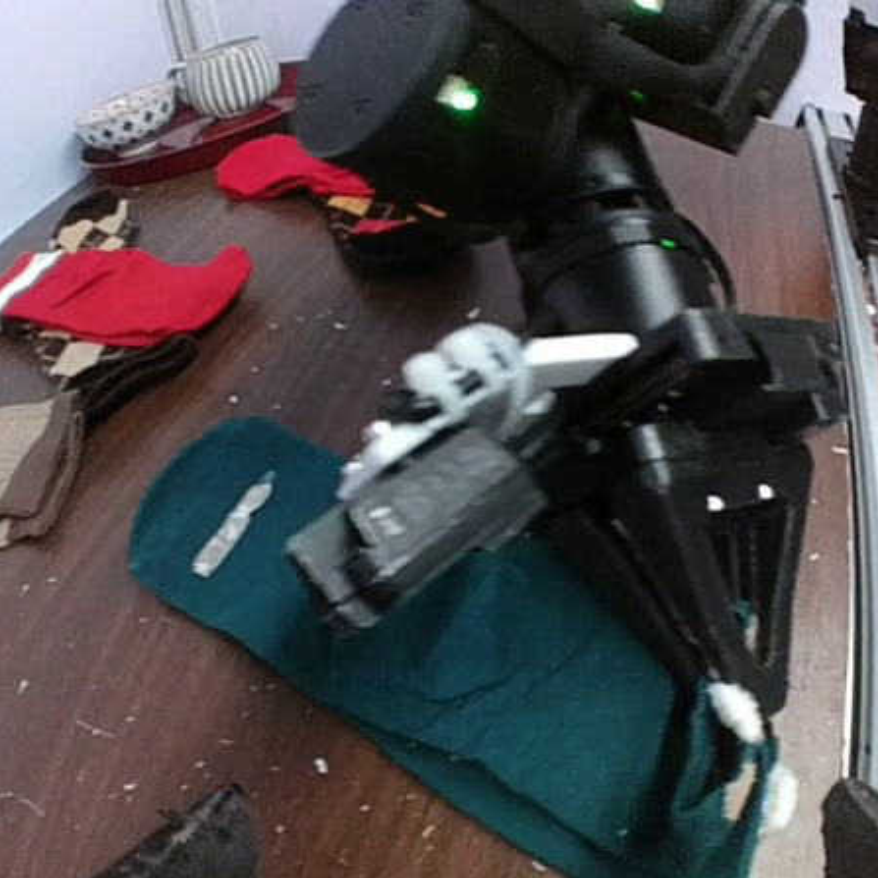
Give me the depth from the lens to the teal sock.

Around 0.192 metres

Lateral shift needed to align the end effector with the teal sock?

Left by 0.012 metres

